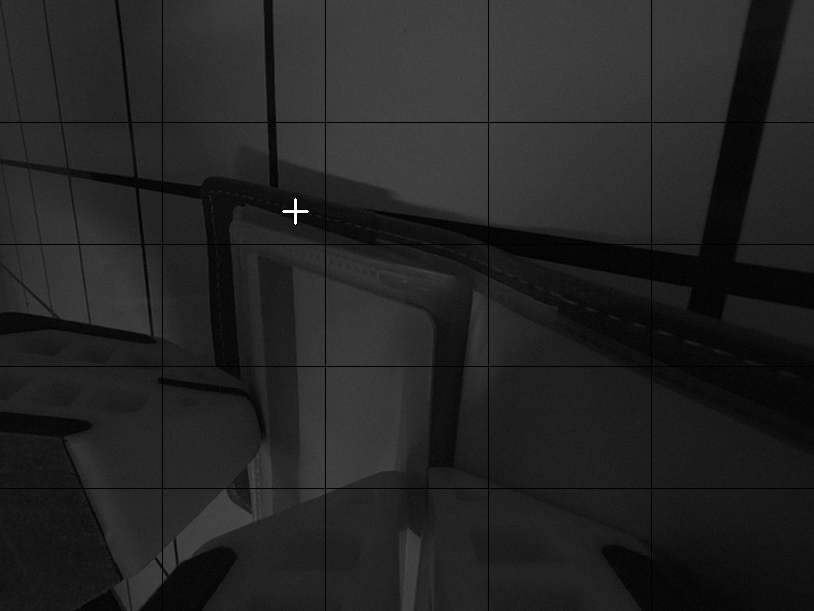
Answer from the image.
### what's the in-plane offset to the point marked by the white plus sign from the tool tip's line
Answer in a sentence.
Before approaching the point marked by the white plus sign, the arm must first move 2.6 cm left and 4.4 cm up.

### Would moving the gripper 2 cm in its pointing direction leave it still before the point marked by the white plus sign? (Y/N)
Y

